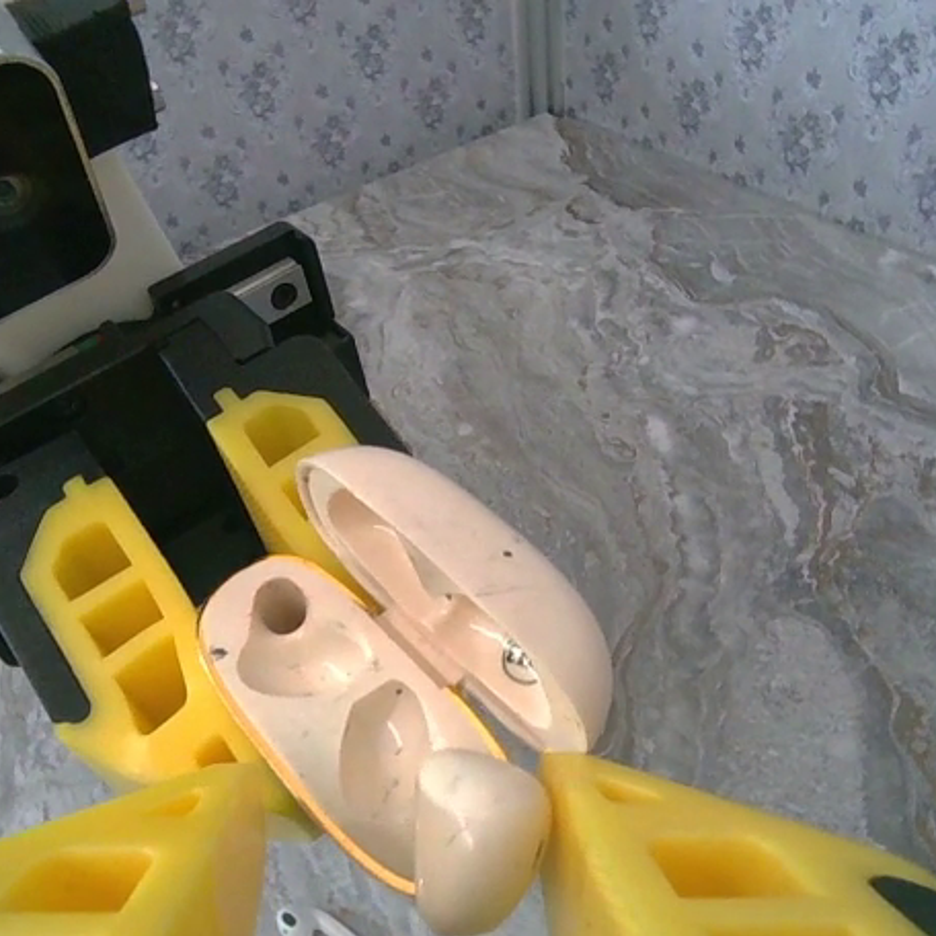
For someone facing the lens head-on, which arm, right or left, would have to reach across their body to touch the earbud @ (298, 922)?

Left.

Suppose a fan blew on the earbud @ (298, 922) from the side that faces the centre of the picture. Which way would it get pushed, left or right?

Left.

